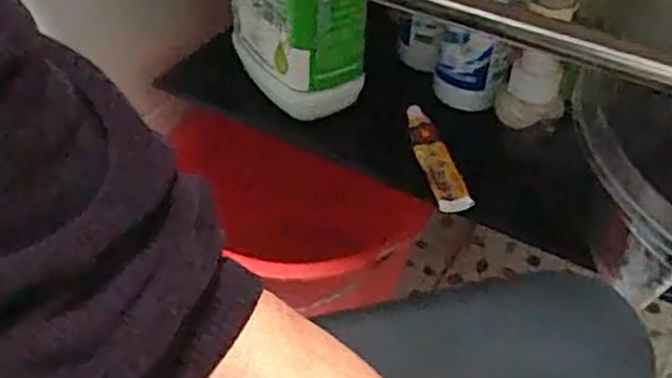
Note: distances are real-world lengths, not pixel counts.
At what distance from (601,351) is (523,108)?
0.268m

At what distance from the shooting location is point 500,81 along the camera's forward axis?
2.122 ft

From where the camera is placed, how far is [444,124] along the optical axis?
0.687 m

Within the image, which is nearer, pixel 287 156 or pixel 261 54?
pixel 261 54

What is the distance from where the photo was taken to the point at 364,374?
1.081 ft

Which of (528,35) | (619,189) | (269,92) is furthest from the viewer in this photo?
(269,92)

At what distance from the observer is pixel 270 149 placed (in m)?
0.746

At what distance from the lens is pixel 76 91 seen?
266 mm

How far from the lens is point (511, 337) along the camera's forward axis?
39.0 cm

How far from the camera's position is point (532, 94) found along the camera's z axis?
0.586 metres

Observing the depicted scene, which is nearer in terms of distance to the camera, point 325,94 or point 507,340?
point 507,340

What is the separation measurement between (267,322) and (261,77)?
1.248ft

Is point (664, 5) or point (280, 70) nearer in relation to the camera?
point (280, 70)

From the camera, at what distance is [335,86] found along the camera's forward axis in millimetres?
622

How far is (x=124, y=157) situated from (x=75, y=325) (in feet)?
0.205

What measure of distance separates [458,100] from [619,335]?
34.0 cm

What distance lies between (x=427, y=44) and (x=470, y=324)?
381 mm

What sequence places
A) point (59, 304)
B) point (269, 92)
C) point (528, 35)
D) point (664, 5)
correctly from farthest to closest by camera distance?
point (664, 5), point (269, 92), point (528, 35), point (59, 304)

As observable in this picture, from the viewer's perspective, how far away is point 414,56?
72.4cm

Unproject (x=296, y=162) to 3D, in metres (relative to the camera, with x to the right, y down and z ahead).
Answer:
(-0.041, -0.028, 0.749)

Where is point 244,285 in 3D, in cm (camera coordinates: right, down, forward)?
(-4.2, 4.4, 32.9)

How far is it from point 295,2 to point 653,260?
328mm

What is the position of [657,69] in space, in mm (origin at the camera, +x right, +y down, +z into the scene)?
(157, -58, 349)
